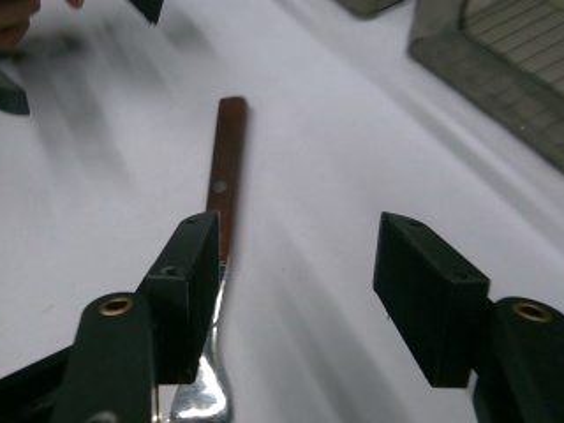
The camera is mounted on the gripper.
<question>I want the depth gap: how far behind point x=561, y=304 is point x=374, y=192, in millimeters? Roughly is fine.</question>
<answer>32</answer>
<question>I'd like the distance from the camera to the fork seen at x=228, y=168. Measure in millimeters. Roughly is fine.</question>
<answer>184</answer>
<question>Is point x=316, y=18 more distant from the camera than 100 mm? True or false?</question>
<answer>True</answer>
